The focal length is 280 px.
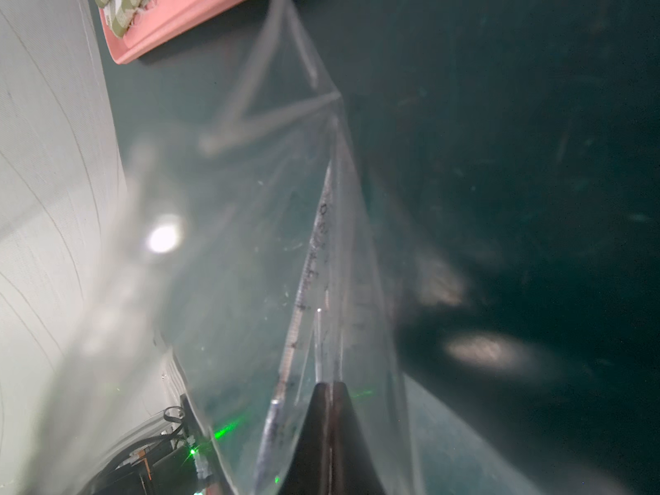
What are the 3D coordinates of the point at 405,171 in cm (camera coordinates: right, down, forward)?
(2.3, -2.2, 8.6)

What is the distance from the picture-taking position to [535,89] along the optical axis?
6.0 centimetres

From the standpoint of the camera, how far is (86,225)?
17.82 inches

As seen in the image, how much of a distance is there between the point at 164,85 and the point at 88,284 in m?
0.43

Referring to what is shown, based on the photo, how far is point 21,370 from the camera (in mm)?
469

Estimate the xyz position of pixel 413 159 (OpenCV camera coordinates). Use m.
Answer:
(0.025, -0.025, 0.083)

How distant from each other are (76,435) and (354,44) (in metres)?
0.84

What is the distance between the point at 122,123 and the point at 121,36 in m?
0.18

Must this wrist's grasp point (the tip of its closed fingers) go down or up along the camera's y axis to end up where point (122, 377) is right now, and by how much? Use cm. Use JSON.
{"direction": "down", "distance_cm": 21.3}

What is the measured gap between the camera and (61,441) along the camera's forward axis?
0.56 metres

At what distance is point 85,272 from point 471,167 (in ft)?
2.04

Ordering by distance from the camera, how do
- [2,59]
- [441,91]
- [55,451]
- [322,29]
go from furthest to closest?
[55,451] → [2,59] → [322,29] → [441,91]

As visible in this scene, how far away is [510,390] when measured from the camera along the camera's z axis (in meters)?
0.08

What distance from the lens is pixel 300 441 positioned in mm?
69

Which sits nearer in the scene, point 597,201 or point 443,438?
point 597,201

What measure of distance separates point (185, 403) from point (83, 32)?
538 millimetres

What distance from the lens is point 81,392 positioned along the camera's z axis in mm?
550

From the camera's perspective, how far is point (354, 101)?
9.3 cm

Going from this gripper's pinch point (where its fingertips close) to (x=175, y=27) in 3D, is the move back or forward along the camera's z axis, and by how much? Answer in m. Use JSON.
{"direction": "forward", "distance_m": 0.063}

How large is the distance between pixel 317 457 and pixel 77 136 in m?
0.55

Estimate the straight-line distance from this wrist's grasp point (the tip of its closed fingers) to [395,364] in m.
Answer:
0.03

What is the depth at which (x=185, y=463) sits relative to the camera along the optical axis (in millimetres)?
390

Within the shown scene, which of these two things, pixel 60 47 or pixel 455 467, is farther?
pixel 60 47

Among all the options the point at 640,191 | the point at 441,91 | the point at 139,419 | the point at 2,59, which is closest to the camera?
the point at 640,191

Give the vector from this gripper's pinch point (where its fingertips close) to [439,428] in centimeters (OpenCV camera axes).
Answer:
(3.9, 0.9, 0.1)

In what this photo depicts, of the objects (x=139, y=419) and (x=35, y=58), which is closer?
(x=35, y=58)

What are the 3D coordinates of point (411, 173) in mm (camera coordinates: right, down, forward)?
(25, -21, 84)
